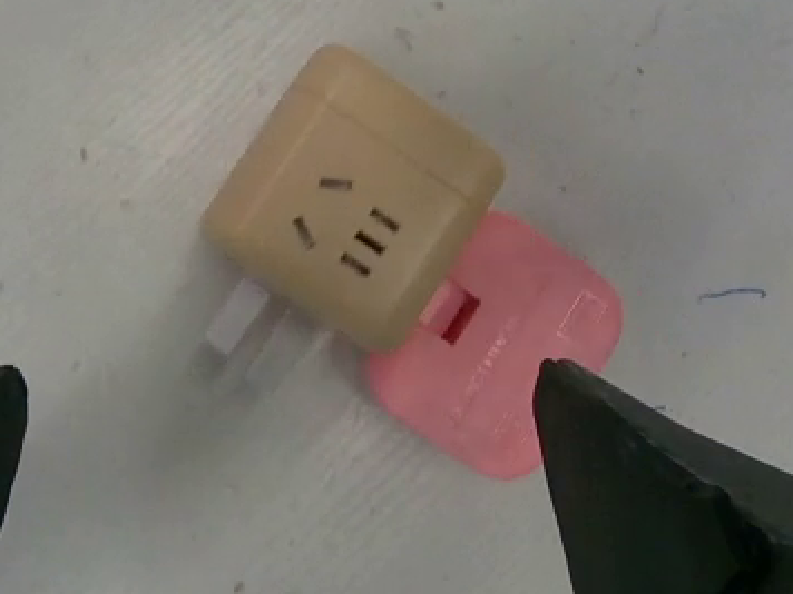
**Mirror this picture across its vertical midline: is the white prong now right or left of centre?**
right

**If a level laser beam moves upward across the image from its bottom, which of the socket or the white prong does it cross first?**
the white prong

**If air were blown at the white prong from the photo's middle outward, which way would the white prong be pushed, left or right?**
left

